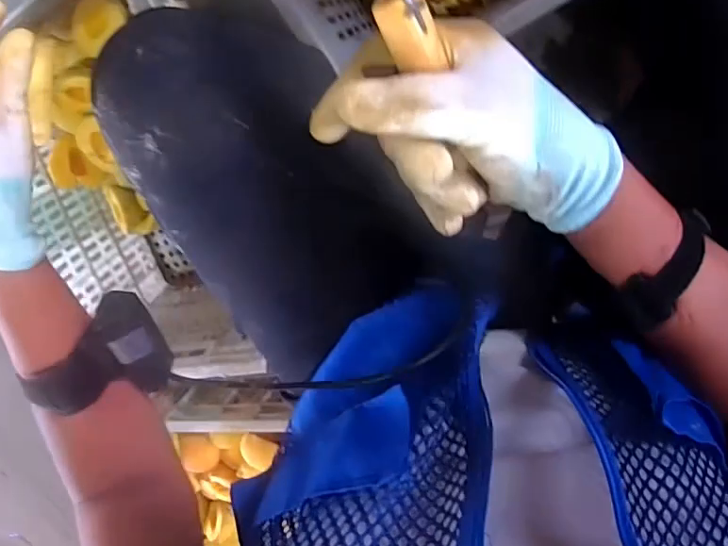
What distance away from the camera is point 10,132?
0.256 m

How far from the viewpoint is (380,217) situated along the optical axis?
0.446 meters

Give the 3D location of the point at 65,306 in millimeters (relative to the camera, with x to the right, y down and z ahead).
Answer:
(-187, 24, 332)

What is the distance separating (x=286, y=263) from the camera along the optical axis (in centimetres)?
39.4

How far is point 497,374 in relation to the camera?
33.9 cm

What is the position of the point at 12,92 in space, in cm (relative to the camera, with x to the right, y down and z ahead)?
(-18.5, -9.6, 25.7)

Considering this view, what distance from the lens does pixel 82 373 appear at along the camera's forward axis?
32.6cm

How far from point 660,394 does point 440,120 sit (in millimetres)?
171

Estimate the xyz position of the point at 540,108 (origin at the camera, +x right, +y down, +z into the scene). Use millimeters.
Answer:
(82, -69, 243)

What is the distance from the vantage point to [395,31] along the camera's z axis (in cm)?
23.5

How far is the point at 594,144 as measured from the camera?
25.6 centimetres

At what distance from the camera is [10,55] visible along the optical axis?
0.840 feet

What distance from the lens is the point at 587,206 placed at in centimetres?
26.8
